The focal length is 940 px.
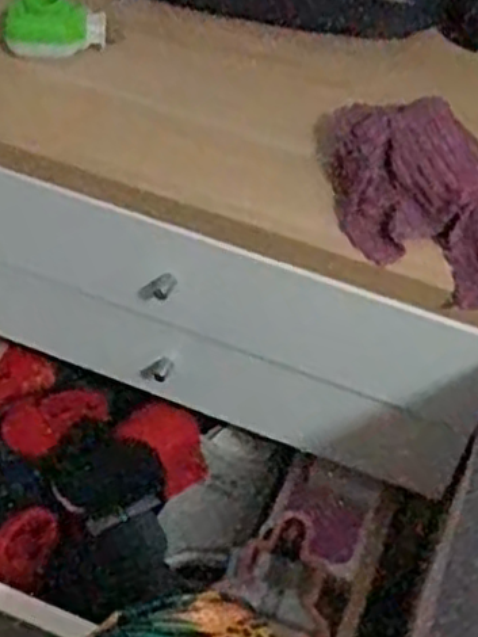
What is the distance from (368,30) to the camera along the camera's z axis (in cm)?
62.6

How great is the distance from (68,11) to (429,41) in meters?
0.243

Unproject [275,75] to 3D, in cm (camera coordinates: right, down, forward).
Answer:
(2.4, -16.2, 62.1)

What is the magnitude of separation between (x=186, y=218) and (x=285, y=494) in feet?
0.872

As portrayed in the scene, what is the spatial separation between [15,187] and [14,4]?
108mm

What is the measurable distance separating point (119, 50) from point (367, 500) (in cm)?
37.6

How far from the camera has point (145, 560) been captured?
0.717m

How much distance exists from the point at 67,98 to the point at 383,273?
0.220 metres

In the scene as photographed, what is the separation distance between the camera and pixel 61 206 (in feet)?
1.897

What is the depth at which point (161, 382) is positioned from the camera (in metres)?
0.656

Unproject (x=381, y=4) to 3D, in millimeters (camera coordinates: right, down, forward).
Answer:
(94, -207, 615)

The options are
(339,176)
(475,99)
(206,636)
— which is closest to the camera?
(206,636)

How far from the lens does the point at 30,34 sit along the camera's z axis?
0.542 metres

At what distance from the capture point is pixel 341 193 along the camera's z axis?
0.531 m

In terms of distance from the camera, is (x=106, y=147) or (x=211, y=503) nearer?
(x=106, y=147)

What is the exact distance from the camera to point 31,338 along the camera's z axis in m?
0.686

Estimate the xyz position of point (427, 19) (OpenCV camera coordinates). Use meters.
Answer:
(0.126, -0.200, 0.623)

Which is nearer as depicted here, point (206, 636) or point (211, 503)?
point (206, 636)

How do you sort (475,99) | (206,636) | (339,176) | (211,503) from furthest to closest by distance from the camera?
1. (211,503)
2. (475,99)
3. (339,176)
4. (206,636)

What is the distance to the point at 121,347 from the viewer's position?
65.3 cm

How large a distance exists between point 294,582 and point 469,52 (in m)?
0.401

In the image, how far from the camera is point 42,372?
753 mm

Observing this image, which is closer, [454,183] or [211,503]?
[454,183]
